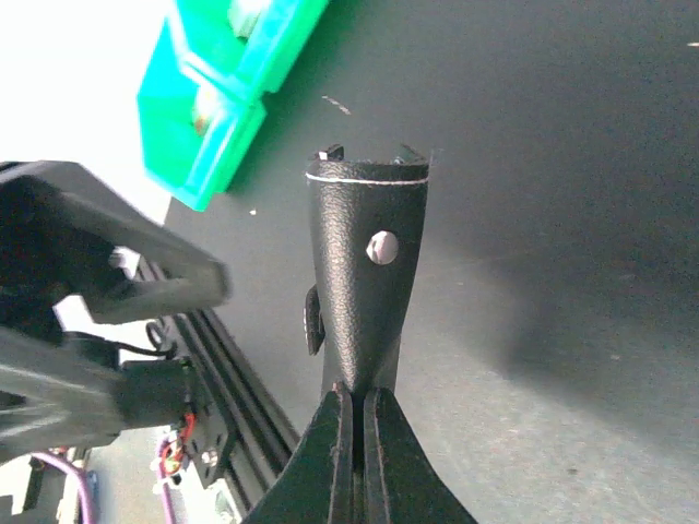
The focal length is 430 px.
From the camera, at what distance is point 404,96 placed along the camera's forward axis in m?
0.26

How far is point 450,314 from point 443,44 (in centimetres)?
15.2

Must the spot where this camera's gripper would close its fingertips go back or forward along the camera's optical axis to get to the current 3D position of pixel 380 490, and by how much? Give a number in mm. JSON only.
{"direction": "back", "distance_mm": 36}

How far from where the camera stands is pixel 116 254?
174 millimetres

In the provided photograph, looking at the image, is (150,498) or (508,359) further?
(150,498)

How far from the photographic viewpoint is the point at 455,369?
0.677ft

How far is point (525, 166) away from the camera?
0.19 m

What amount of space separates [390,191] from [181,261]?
3.69 inches

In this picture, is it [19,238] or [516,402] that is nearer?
[19,238]

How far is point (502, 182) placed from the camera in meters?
0.20

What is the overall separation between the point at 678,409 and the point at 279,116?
13.48 inches

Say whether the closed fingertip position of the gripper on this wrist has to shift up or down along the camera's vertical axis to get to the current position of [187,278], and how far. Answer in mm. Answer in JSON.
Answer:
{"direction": "up", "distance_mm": 28}

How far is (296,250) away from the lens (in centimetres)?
32.7

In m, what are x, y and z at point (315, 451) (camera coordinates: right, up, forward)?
(-0.005, -0.030, 0.067)

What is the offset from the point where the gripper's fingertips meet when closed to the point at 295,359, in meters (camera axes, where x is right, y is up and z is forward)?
(-0.039, -0.036, 0.214)

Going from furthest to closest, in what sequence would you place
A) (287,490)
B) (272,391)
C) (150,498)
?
1. (150,498)
2. (272,391)
3. (287,490)

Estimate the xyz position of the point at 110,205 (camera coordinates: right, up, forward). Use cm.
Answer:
(-8.2, 2.0, 14.9)

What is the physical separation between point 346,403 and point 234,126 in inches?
13.07

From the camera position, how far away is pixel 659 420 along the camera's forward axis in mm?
143

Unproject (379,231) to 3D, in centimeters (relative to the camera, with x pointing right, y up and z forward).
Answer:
(0.7, 0.6, 8.2)

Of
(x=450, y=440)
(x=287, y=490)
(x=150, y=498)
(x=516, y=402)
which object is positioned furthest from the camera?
(x=150, y=498)

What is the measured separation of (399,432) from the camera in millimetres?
72

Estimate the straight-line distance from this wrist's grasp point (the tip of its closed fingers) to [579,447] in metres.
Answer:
0.11

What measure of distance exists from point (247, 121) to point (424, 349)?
263mm

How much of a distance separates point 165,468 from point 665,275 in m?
0.45

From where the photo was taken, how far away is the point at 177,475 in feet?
1.41

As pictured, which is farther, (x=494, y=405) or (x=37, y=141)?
(x=37, y=141)
